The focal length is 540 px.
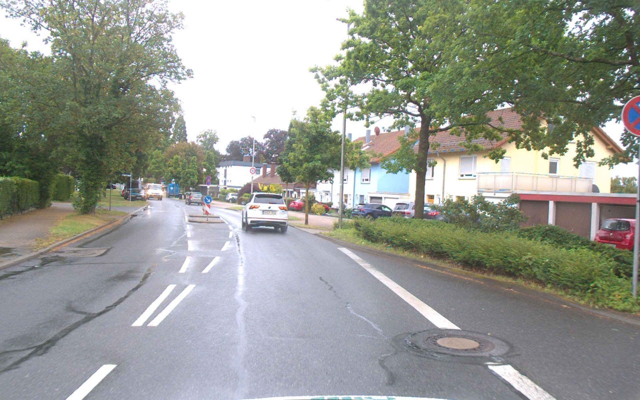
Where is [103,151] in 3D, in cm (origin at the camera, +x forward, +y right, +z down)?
(2655, -1095, -214)

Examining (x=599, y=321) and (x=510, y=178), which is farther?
(x=510, y=178)

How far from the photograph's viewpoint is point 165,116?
2432cm

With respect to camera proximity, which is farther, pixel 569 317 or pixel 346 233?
pixel 346 233

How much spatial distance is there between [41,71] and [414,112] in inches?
745

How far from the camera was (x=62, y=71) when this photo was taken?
2208cm

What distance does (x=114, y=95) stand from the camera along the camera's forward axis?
26528 mm

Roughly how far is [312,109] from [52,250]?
1942cm

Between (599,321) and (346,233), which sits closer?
(599,321)

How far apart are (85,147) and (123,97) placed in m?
3.07

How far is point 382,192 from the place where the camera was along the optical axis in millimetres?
46206

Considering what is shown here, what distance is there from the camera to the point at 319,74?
61.9 feet

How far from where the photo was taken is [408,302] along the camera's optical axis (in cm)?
805

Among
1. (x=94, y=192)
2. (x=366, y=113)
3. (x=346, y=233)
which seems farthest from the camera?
(x=94, y=192)

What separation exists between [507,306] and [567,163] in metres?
32.3

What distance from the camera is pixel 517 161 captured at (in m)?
35.4

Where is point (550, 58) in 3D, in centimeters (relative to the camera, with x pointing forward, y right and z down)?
(1139, 477, -279)

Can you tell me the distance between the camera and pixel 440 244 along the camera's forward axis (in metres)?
12.4

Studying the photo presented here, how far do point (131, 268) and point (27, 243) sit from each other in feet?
18.3

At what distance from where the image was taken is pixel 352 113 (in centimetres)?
2209

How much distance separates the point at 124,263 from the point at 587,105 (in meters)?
11.8

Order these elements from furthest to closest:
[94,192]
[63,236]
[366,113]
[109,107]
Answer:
[94,192] > [109,107] > [366,113] > [63,236]

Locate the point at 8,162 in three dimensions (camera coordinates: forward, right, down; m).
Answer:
(32.55, -19.17, -1.96)
